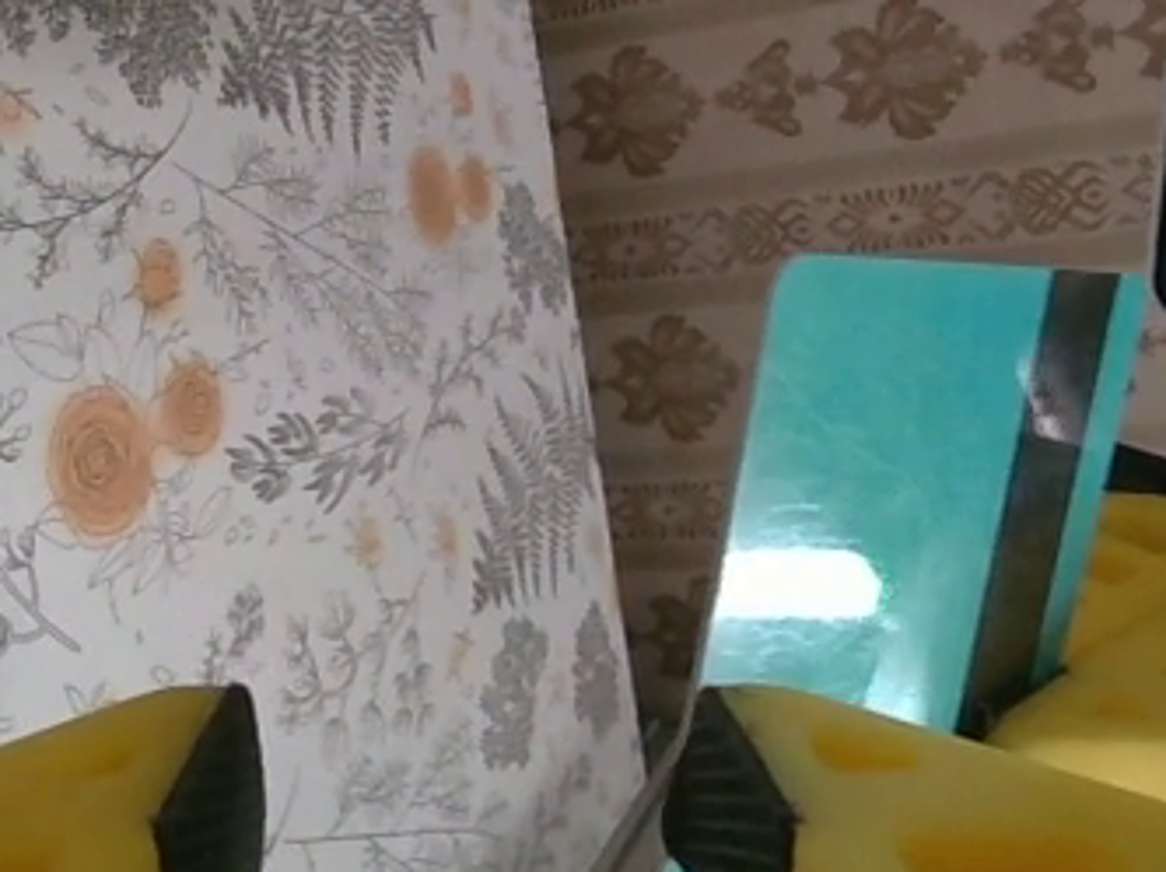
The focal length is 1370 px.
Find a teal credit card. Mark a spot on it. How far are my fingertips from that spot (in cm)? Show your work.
Where the fingertips would meet: at (479, 746), depth ≈ 9.4 cm
Teal credit card: at (936, 400), depth ≈ 11.1 cm
Ahead = object depth − fingertip depth = 11.1 − 9.4 = 1.7 cm
Right of the fingertips ≈ 3.8 cm
Down from the fingertips ≈ -2.2 cm
Distance = √(ahead² + right² + down²) = √(1.7² + 3.8² + (-2.2)²) = 4.7 cm
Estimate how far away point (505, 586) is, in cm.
55.5
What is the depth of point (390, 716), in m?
0.46
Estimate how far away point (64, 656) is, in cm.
33.1
